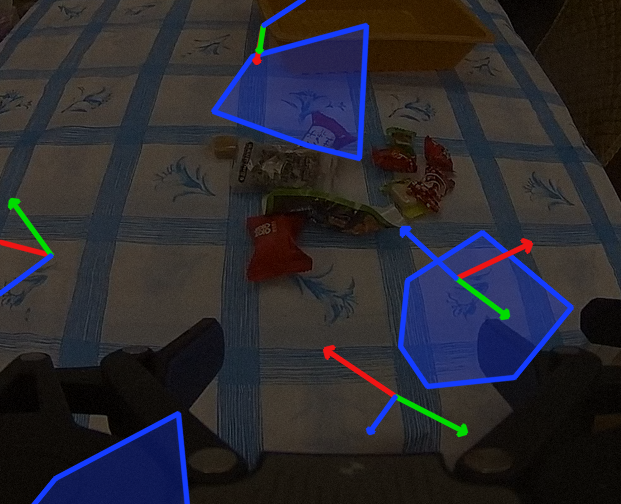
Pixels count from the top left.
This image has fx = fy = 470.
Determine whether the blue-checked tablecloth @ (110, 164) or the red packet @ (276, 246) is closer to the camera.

The red packet

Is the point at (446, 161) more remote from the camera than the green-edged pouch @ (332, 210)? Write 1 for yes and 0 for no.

1

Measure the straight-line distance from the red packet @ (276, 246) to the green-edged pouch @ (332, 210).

Approx. 5.6cm

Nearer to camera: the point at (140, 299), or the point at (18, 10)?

The point at (140, 299)

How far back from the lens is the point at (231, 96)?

Approx. 47.2cm

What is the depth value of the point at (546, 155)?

Approx. 47.2cm

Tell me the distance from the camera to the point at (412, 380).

Approx. 31.9cm

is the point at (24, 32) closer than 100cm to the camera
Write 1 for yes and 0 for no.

1

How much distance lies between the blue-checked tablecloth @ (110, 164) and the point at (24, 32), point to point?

Approx. 34.7cm

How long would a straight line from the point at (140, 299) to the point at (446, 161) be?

Approx. 29.7cm

